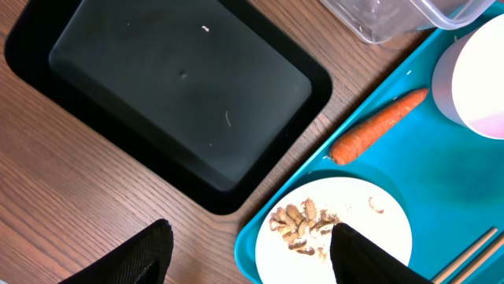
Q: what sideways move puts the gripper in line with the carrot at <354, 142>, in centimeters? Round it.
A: It comes to 11 cm right.
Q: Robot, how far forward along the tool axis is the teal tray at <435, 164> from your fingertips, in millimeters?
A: 194 mm forward.
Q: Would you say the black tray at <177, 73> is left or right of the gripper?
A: Left!
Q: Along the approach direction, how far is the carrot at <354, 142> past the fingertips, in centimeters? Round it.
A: 17 cm from the fingertips.
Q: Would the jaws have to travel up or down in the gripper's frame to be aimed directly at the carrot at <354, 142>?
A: It's down.
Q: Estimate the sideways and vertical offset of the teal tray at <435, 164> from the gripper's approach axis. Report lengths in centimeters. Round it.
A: It's 22 cm right and 9 cm down.
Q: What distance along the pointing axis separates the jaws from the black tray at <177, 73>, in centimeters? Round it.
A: Still 21 cm.
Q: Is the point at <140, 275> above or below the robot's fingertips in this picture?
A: In the picture, the point at <140, 275> is below the robot's fingertips.
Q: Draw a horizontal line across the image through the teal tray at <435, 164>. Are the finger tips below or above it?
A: In the image, the finger tips are below the teal tray at <435, 164>.
